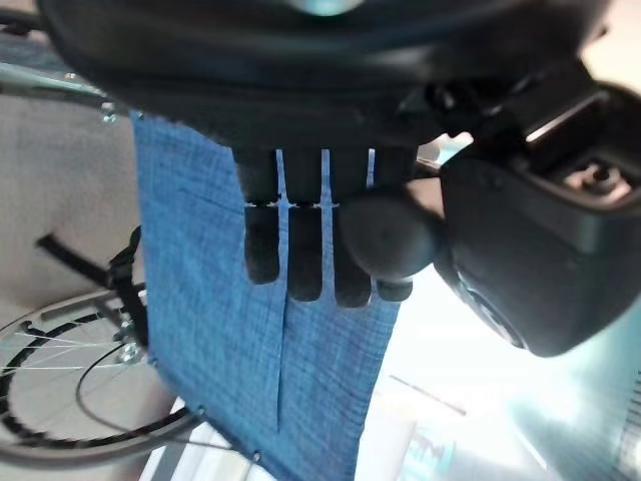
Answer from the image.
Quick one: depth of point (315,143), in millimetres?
82
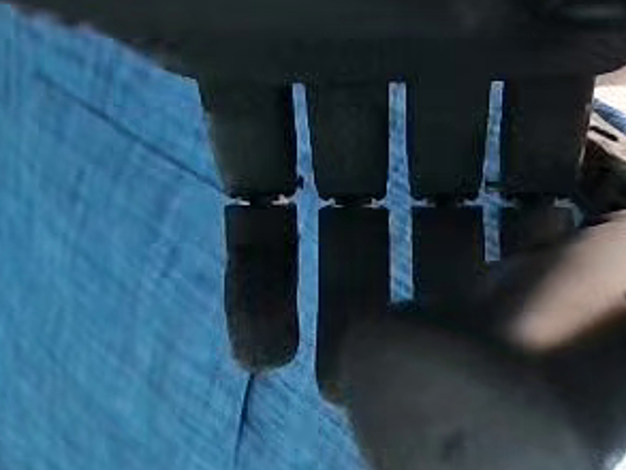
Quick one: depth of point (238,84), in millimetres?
124
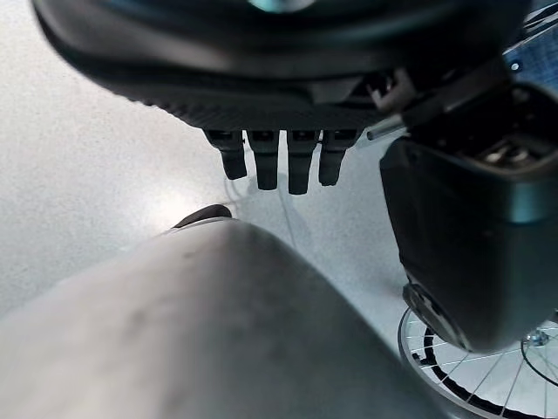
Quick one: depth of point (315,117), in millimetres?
64
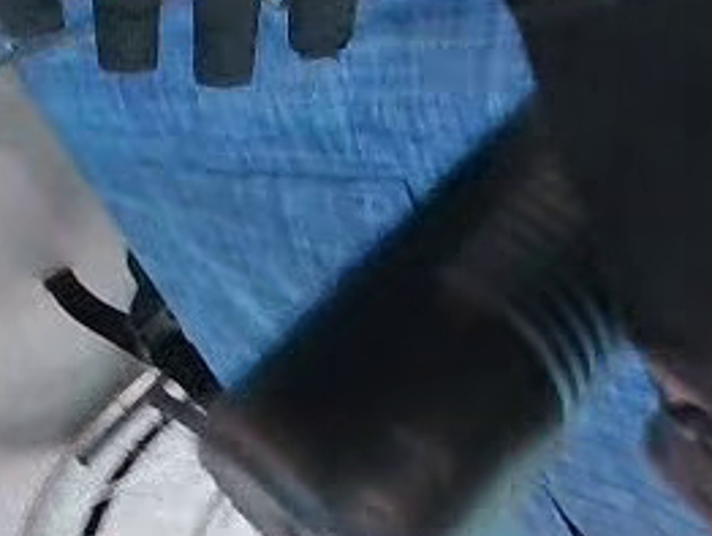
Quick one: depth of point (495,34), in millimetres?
205
